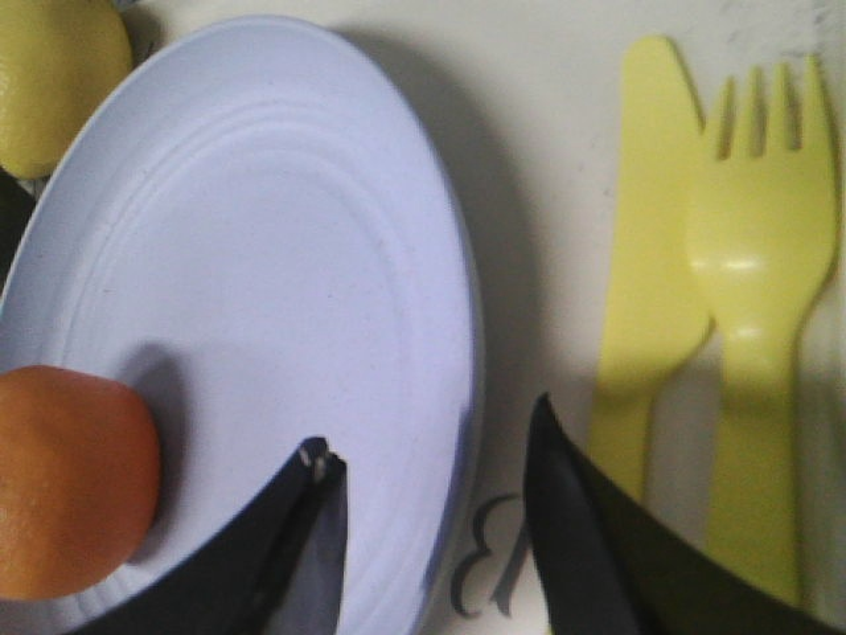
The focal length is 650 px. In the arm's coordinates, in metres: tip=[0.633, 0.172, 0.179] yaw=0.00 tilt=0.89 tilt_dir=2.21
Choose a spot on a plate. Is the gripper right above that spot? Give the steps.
Plate: pixel (245, 252)
Where the gripper would land: (541, 487)
Gap right in the image: about -0.101 m
Gap up in the image: about 0.081 m
Image right, in the arm's axes = (cos(yaw), sin(yaw)) = (cos(0.00), sin(0.00)) = (1.000, 0.000)
Image up, in the arm's axes = (-sin(yaw), cos(yaw)) = (0.000, 1.000)
Move = gap right * image right + gap up * image up = -0.101 * (1.000, 0.000) + 0.081 * (0.000, 1.000) = (-0.101, 0.081) m
Target = tip + move = (0.633, 0.172) + (-0.101, 0.081) = (0.532, 0.253) m
Length of the move = sqrt((-0.101)^2 + 0.081^2) = 0.129 m
Lined up (within 0.02 m)? 0.129 >= 0.02, so no
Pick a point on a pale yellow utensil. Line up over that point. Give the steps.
Pale yellow utensil: pixel (762, 225)
Where the gripper would land: (541, 487)
Gap right in the image: about 0.054 m
Gap up in the image: about 0.046 m
Image right, in the arm's axes = (cos(yaw), sin(yaw)) = (cos(0.00), sin(0.00)) = (1.000, 0.000)
Image up, in the arm's axes = (-sin(yaw), cos(yaw)) = (0.000, 1.000)
Move = gap right * image right + gap up * image up = 0.054 * (1.000, 0.000) + 0.046 * (0.000, 1.000) = (0.054, 0.046) m
Target = tip + move = (0.633, 0.172) + (0.054, 0.046) = (0.687, 0.218) m
Length of the move = sqrt(0.054^2 + 0.046^2) = 0.071 m
Lined up to begin with (within 0.02 m)? 0.071 >= 0.02, so no
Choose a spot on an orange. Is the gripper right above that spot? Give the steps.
Orange: pixel (81, 468)
Where the gripper would land: (541, 487)
Gap right in the image: about -0.122 m
Gap up in the image: about 0.009 m
Image right, in the arm's axes = (cos(yaw), sin(yaw)) = (cos(0.00), sin(0.00)) = (1.000, 0.000)
Image up, in the arm's axes = (-sin(yaw), cos(yaw)) = (0.000, 1.000)
Move = gap right * image right + gap up * image up = -0.122 * (1.000, 0.000) + 0.009 * (0.000, 1.000) = (-0.122, 0.009) m
Target = tip + move = (0.633, 0.172) + (-0.122, 0.009) = (0.511, 0.181) m
Length of the move = sqrt((-0.122)^2 + 0.009^2) = 0.122 m
Lined up (within 0.02 m)? 0.122 >= 0.02, so no
